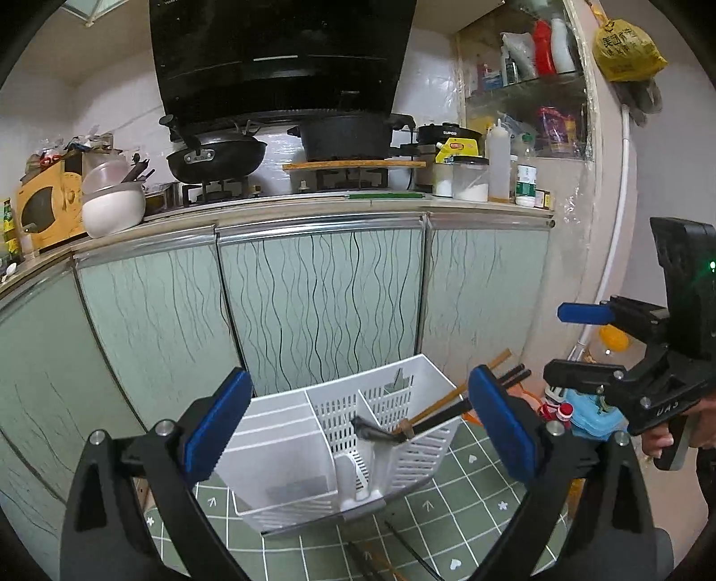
Estimate the distance that separates the wok at 214,156 and the black pot at 343,136. Give it in centimeters. Tell me briefly.

About 35.8 cm apart.

does the black pot at 343,136 exceed 90 cm in distance from the camera

no

Report the depth value at the wok at 214,156. Give it in centimeters. Answer in a sentence.

I'd say 58.0 cm.

Is the spot at pixel 575,190 nearer than 100 cm to the camera or not?

yes

Does the gap between the lens and the spot at pixel 502,297 exceed 40 cm?

yes

Is the spot at pixel 515,225 or the spot at pixel 299,184 the nearer one? Answer in a sentence.

That would be the spot at pixel 515,225.

Distance, the spot at pixel 575,190 to the spot at pixel 474,422, in centimeters? Tell me briefly.

roughly 65.1 cm

Let me check the distance from the spot at pixel 288,440 to the spot at pixel 450,410. Give it in centimeters. Answer in a sentence.

My estimate is 15.2 cm.

